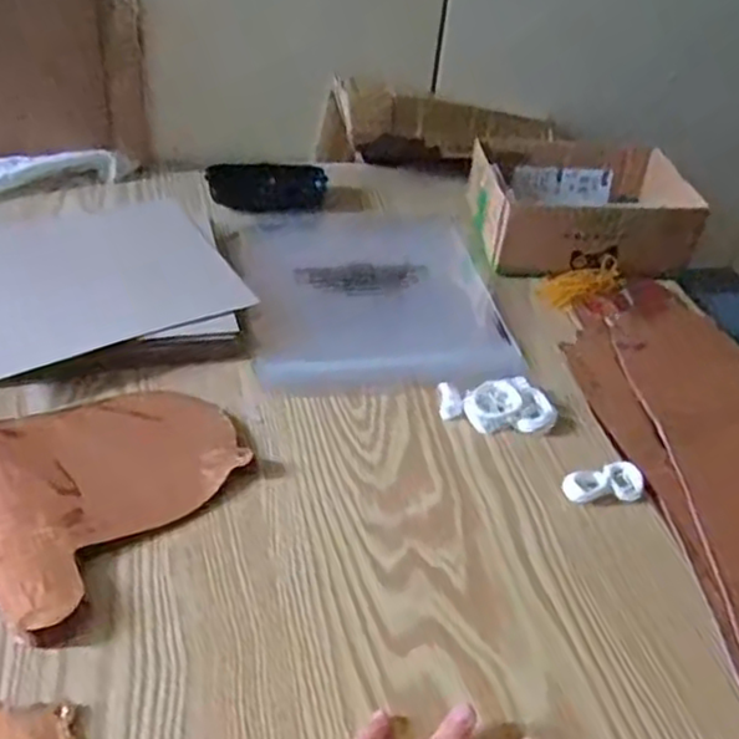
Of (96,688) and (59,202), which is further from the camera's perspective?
(59,202)

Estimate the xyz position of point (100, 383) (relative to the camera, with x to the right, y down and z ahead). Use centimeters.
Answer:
(-18.6, 1.0, 54.2)

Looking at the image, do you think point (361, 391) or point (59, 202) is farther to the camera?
point (59, 202)

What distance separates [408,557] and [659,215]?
388 mm

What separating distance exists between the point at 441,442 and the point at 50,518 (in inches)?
9.77

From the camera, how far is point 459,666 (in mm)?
408

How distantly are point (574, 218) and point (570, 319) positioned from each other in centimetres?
9.2

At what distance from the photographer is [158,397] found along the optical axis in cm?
53.3

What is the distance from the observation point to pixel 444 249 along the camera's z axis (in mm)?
717

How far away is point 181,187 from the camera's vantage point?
29.63 inches

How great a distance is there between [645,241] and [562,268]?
7.2cm

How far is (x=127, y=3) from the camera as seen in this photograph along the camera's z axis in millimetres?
703

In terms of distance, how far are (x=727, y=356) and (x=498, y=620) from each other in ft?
1.114

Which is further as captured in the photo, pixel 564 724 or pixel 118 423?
pixel 118 423

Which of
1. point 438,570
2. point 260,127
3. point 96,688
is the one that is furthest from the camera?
point 260,127

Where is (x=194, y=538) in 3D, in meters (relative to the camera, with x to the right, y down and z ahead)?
(-0.102, 0.098, 0.457)

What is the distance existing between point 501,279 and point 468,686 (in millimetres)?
378

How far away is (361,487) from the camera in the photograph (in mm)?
495

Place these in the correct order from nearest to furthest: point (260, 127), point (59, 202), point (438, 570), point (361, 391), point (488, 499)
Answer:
1. point (438, 570)
2. point (488, 499)
3. point (361, 391)
4. point (59, 202)
5. point (260, 127)

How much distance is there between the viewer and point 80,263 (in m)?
0.628

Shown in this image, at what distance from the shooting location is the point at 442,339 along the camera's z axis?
2.021 feet

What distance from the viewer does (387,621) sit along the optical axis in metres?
0.425

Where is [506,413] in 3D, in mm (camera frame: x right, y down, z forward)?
(96, 31, 546)
